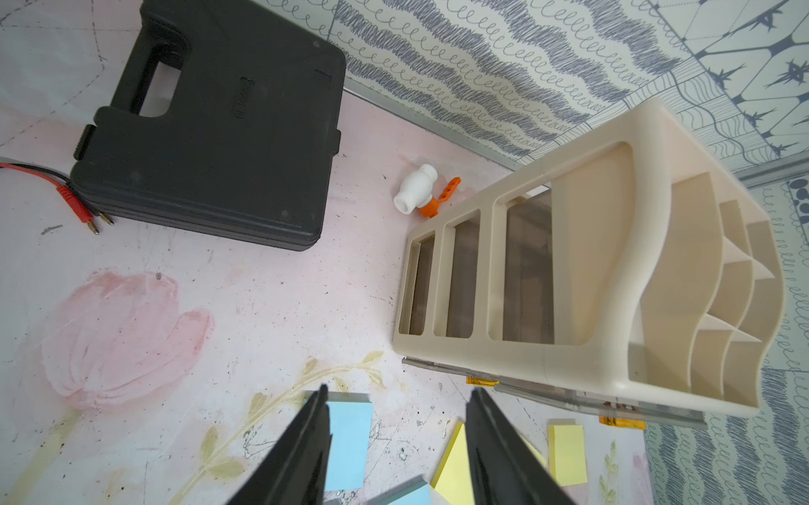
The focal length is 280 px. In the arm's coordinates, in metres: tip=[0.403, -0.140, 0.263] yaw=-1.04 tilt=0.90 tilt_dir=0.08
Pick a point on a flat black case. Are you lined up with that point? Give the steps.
Flat black case: at (210, 127)
Spot straight below the gripper: (286, 363)
Offset right in the picture ~ -0.097 m
Offset up in the picture ~ 0.190 m
Picture right, in the arm's axes = (cos(yaw), sin(yaw)) = (cos(-1.04), sin(-1.04)) = (0.506, -0.862)
Picture up, in the arm's axes = (-sin(yaw), cos(yaw)) = (0.862, 0.506)
Move = offset right * picture right + offset up * picture up = -0.097 * (0.506, -0.862) + 0.190 * (0.862, 0.506) = (0.115, 0.180) m
Target = tip + move = (0.403, -0.140) + (0.115, 0.180) = (0.518, 0.040) m
Length of the move = sqrt(0.115**2 + 0.180**2) = 0.214 m
Lined up (within 0.02 m)? 0.214 >= 0.02, so no
